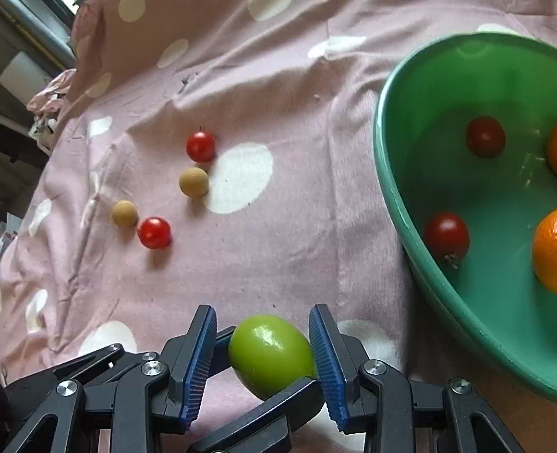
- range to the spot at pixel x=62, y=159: 41.9cm
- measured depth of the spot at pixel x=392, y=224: 14.0cm
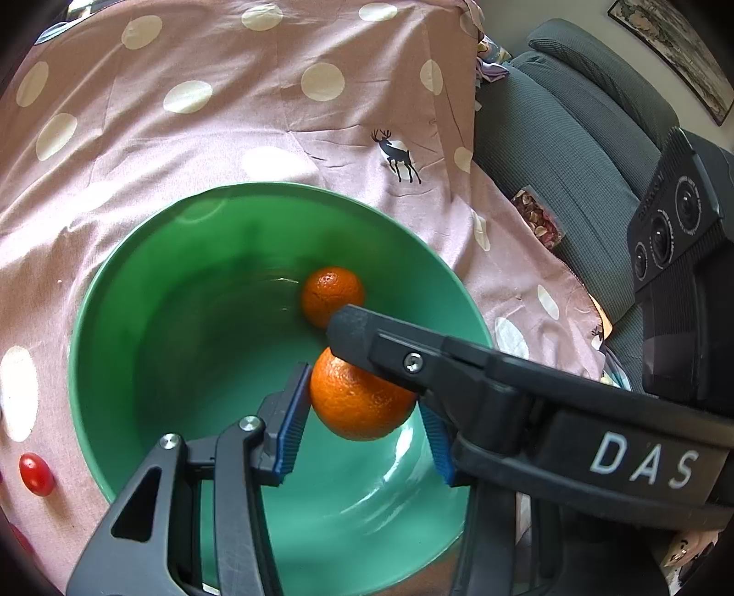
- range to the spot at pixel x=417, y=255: 17.5cm
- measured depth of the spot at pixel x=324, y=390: 10.0cm
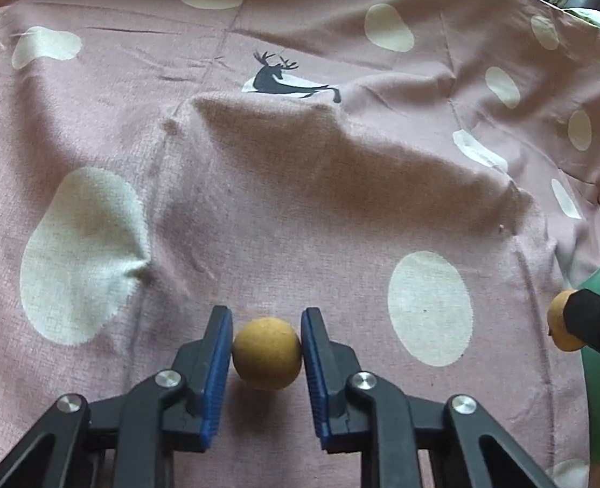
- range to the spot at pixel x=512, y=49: 36.5cm
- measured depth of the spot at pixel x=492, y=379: 16.7cm
